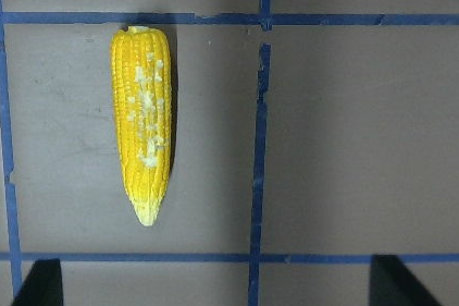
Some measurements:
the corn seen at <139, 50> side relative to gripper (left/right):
Left
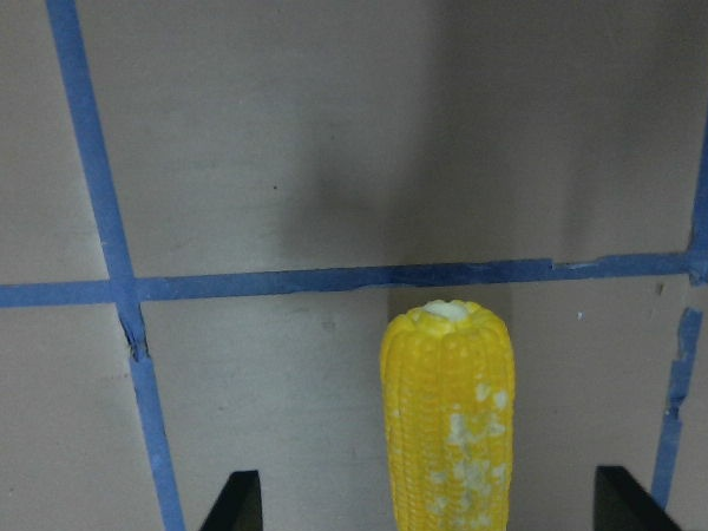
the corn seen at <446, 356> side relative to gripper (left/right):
Right
